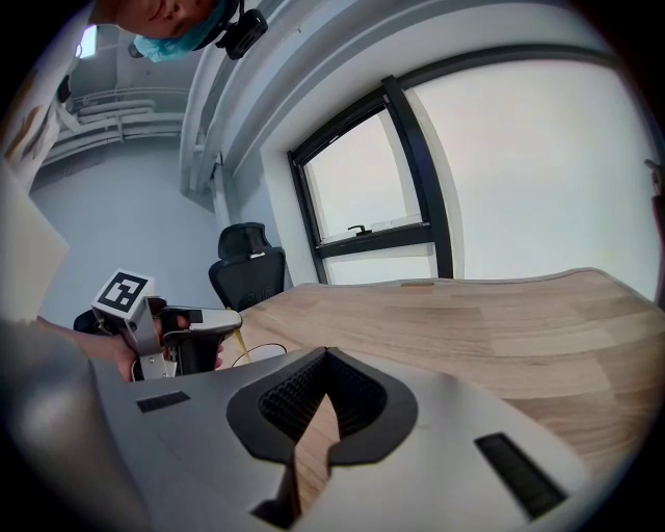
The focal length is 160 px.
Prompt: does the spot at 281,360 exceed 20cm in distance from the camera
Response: No.

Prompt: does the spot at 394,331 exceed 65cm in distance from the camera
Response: No.

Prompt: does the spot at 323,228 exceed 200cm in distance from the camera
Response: No.

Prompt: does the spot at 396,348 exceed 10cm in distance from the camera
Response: Yes.

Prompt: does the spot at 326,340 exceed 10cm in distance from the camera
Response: Yes.

